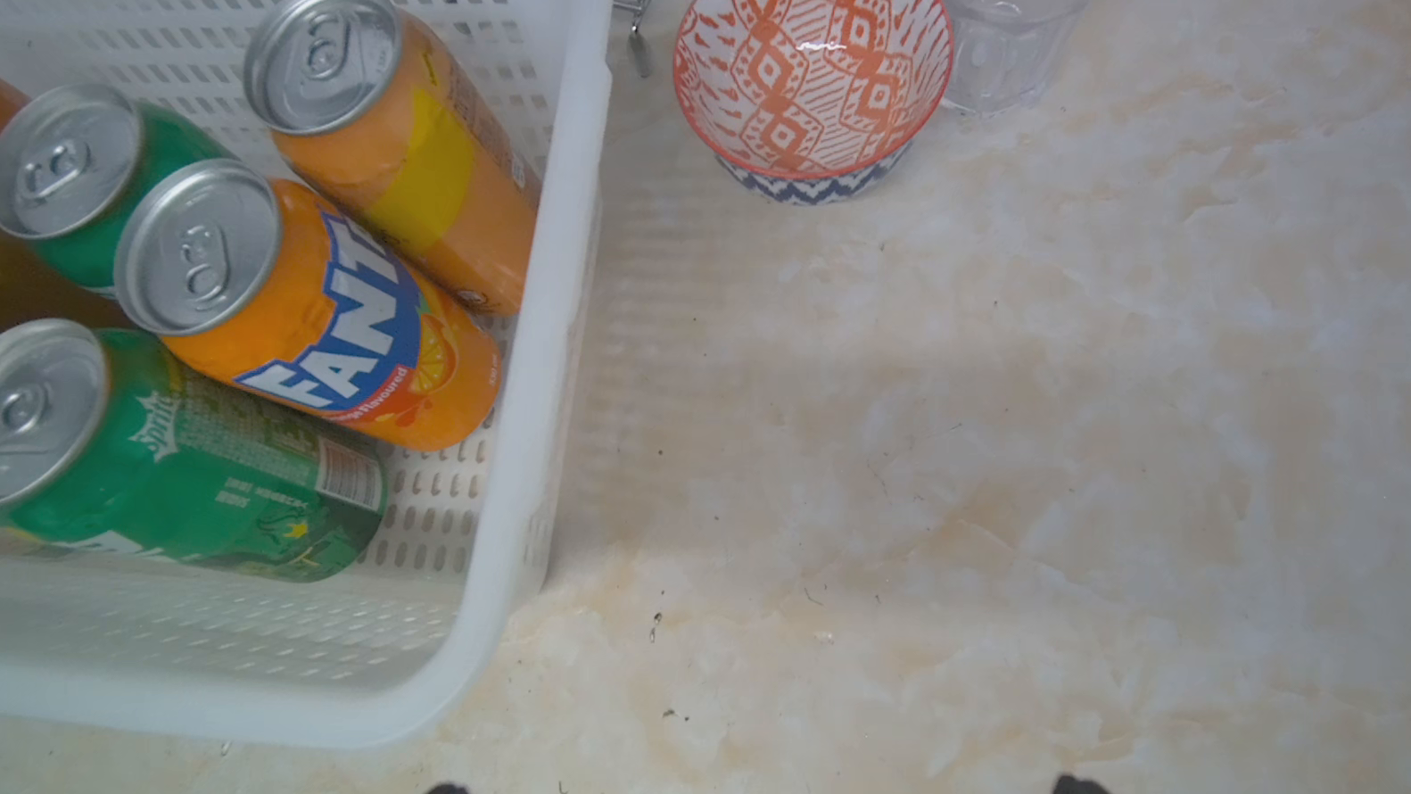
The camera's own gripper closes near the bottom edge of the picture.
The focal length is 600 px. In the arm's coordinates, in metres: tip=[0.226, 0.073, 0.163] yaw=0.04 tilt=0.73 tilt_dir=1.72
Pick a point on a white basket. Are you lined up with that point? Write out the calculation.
White basket: pixel (85, 638)
Spot straight below the gripper: (809, 684)
Gap right in the image ≈ -0.217 m
Gap up in the image ≈ 0.018 m
Image right, in the arm's axes = (cos(yaw), sin(yaw)) = (cos(0.04), sin(0.04)) = (0.999, 0.040)
Image up, in the arm's axes = (-sin(yaw), cos(yaw)) = (-0.040, 0.999)
Move = gap right × image right + gap up × image up = -0.217 × (0.999, 0.040) + 0.018 × (-0.040, 0.999) = (-0.218, 0.009) m
Target = tip + move = (0.226, 0.073) + (-0.218, 0.009) = (0.008, 0.082) m
Length of the move = √((-0.218)² + 0.009²) = 0.218 m
Lined up (within 0.02 m)? 0.218 ≥ 0.02, so no
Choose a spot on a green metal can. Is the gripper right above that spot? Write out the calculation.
Green metal can: pixel (96, 445)
Spot straight below the gripper: (809, 684)
Gap right in the image ≈ -0.189 m
Gap up in the image ≈ 0.067 m
Image right, in the arm's axes = (cos(yaw), sin(yaw)) = (cos(0.04), sin(0.04)) = (0.999, 0.040)
Image up, in the arm's axes = (-sin(yaw), cos(yaw)) = (-0.040, 0.999)
Move = gap right × image right + gap up × image up = -0.189 × (0.999, 0.040) + 0.067 × (-0.040, 0.999) = (-0.191, 0.059) m
Target = tip + move = (0.226, 0.073) + (-0.191, 0.059) = (0.035, 0.132) m
Length of the move = √((-0.191)² + 0.059²) = 0.200 m
Lined up (within 0.02 m)? 0.200 ≥ 0.02, so no
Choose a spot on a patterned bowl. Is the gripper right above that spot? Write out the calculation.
Patterned bowl: pixel (816, 51)
Spot straight below the gripper: (809, 684)
Gap right in the image ≈ 0.008 m
Gap up in the image ≈ 0.272 m
Image right, in the arm's axes = (cos(yaw), sin(yaw)) = (cos(0.04), sin(0.04)) = (0.999, 0.040)
Image up, in the arm's axes = (-sin(yaw), cos(yaw)) = (-0.040, 0.999)
Move = gap right × image right + gap up × image up = 0.008 × (0.999, 0.040) + 0.272 × (-0.040, 0.999) = (-0.003, 0.272) m
Target = tip + move = (0.226, 0.073) + (-0.003, 0.272) = (0.223, 0.345) m
Length of the move = √((-0.003)² + 0.272²) = 0.272 m
Lined up (within 0.02 m)? 0.272 ≥ 0.02, so no
